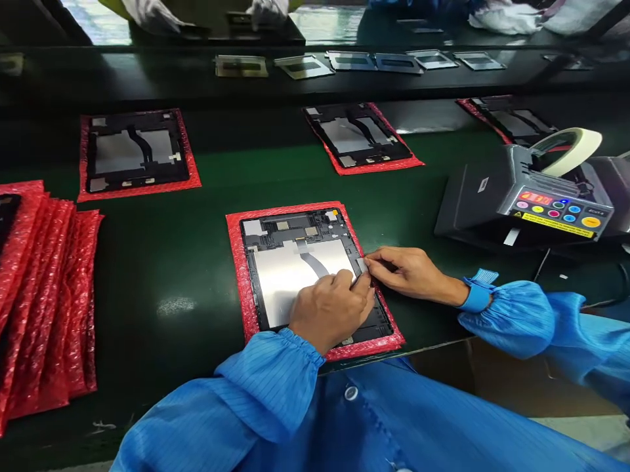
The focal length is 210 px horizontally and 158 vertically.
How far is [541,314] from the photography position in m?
0.21

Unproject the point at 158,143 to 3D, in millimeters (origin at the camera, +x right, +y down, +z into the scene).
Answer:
(-305, -236, 382)

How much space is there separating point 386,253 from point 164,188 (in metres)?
0.39

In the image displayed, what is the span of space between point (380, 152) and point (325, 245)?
1.010 feet

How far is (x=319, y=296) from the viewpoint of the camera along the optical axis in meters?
0.23

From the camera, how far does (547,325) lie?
21.1 centimetres

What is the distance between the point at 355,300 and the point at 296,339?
3.21 inches

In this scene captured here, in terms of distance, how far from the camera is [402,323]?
0.32 metres

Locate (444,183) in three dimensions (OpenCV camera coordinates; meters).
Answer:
(0.250, -0.134, 0.424)

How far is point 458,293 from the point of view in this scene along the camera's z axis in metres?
0.25

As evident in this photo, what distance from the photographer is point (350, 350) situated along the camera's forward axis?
0.836 feet

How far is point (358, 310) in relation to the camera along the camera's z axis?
8.81 inches

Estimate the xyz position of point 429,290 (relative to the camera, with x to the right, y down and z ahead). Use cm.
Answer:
(13.2, 8.5, 24.9)

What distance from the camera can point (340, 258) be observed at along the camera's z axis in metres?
0.31

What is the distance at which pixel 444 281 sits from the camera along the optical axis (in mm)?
256

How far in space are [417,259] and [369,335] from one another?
0.14m

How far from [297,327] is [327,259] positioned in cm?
12.4

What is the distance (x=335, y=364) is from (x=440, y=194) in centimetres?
40.9
